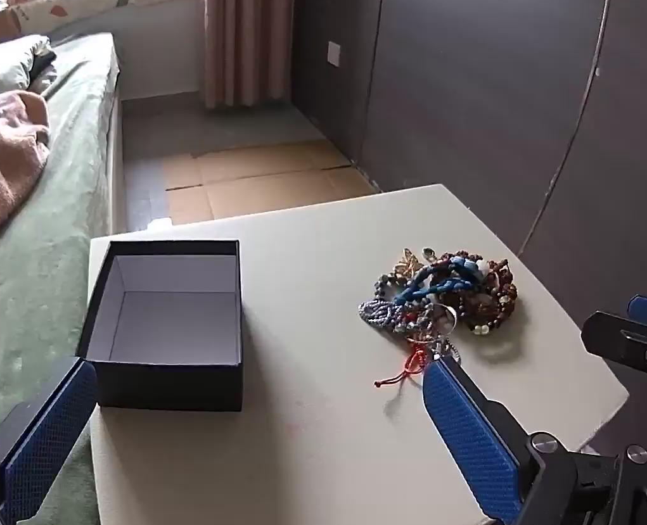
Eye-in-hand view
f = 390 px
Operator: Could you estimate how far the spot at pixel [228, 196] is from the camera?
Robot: Roughly 1.187 m.
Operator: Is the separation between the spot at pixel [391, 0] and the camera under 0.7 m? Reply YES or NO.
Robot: NO
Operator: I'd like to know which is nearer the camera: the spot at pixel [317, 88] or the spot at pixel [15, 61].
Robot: the spot at pixel [15, 61]
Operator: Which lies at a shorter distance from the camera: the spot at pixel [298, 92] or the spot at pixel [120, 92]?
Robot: The spot at pixel [120, 92], by the look of it.
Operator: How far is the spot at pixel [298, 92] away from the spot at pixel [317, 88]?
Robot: roughly 0.229 m
